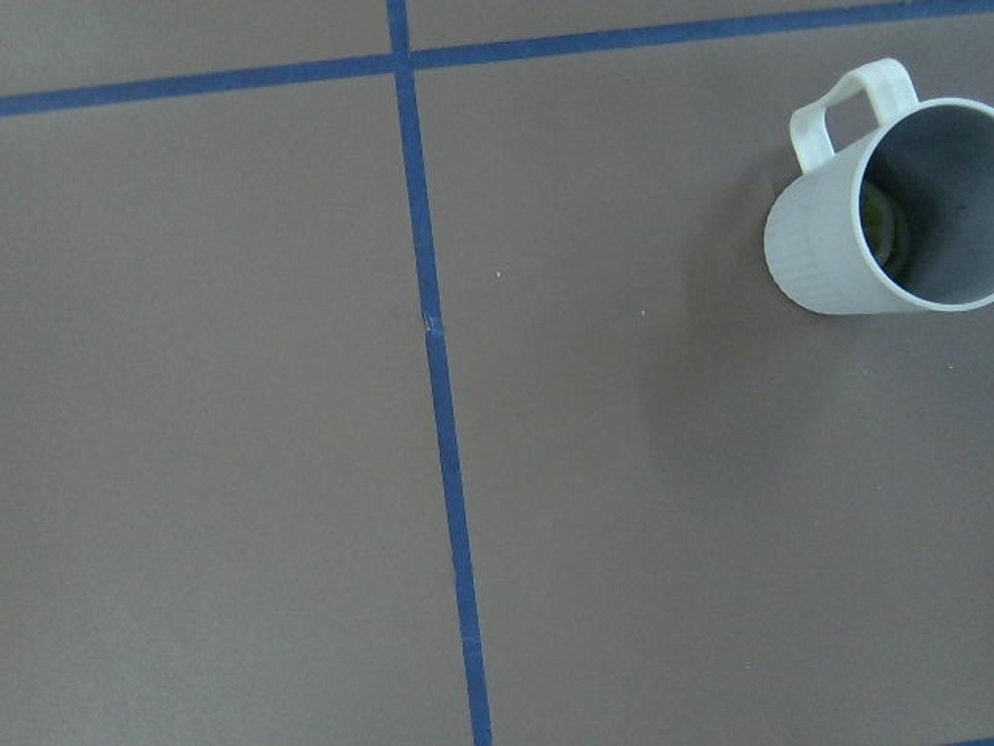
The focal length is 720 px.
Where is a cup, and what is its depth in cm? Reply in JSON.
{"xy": [881, 229], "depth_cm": 38.0}
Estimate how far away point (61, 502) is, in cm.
37.2
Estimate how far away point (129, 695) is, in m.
0.376
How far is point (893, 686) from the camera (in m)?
0.389
